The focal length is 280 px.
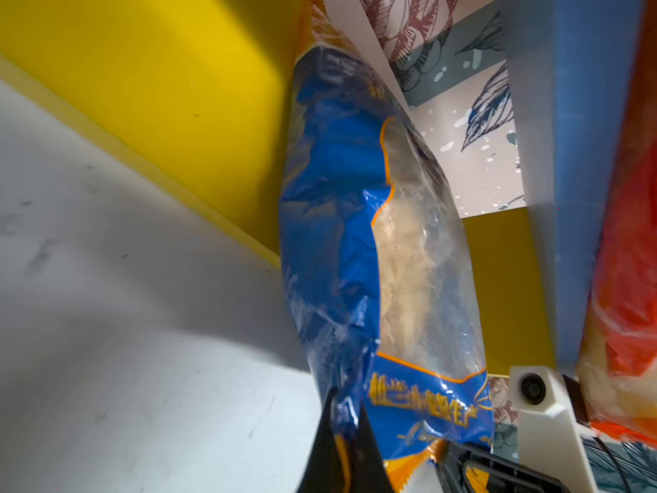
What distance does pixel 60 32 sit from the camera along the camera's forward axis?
0.286 ft

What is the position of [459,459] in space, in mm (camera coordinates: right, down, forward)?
(74, 112, 154)

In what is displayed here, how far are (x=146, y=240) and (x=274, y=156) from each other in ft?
0.249

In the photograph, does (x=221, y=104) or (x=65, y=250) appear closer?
(x=65, y=250)

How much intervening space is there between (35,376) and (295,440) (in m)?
0.120

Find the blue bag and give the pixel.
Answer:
(418, 406)

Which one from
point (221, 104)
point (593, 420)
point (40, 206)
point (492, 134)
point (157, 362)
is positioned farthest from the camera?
point (492, 134)

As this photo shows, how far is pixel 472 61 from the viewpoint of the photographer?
0.403 m

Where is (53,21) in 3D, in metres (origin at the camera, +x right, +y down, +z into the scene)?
(-0.083, -0.064, 0.086)

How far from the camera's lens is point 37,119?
0.290 feet

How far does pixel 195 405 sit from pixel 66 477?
0.127ft

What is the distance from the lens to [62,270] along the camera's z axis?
9.0 cm

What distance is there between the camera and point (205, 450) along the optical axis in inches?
4.69

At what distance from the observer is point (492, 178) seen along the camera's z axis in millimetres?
598

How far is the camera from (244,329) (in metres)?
0.141

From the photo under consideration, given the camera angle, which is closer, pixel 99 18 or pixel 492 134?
pixel 99 18

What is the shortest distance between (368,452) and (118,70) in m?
0.137

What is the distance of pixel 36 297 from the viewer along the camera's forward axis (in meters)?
0.085
